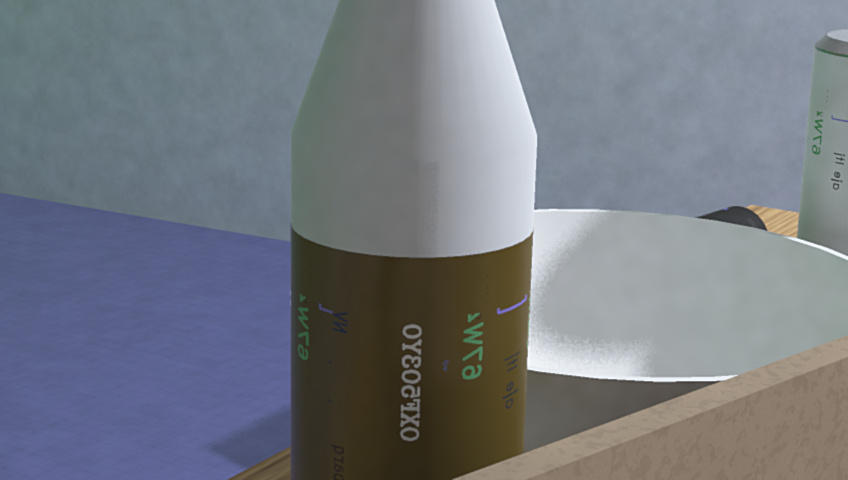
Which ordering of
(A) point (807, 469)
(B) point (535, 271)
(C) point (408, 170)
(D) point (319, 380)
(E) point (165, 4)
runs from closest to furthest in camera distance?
(C) point (408, 170) < (D) point (319, 380) < (A) point (807, 469) < (B) point (535, 271) < (E) point (165, 4)

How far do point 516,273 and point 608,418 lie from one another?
0.275ft

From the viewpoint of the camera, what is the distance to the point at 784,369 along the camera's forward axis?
0.415 metres

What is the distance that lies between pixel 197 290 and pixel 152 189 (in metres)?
0.575

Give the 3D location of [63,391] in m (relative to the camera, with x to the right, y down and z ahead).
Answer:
(-0.603, 0.253, 2.653)

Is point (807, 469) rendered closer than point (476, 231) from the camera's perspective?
No

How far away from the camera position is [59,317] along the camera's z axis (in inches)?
118.80

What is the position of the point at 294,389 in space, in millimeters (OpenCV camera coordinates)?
(-32, 37, 395)

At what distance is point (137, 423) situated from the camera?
252.8 cm

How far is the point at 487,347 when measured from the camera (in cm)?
37.7

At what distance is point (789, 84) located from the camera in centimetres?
296.5

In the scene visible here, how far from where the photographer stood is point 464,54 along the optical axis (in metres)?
0.363

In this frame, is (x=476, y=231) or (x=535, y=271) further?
(x=535, y=271)

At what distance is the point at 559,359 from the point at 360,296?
0.780 ft

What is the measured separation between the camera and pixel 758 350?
22.68 inches

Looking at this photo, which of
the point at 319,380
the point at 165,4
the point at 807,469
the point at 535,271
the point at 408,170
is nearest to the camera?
the point at 408,170

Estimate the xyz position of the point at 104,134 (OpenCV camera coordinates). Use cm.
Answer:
(-75.1, -24.8, 372.6)

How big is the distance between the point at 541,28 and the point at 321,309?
9.296 feet

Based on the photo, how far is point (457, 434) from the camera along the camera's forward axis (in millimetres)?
379

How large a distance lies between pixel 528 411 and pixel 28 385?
2.338m

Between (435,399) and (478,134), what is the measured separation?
6.4 centimetres

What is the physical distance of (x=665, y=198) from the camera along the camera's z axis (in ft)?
10.269

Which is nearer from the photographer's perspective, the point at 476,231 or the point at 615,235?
the point at 476,231
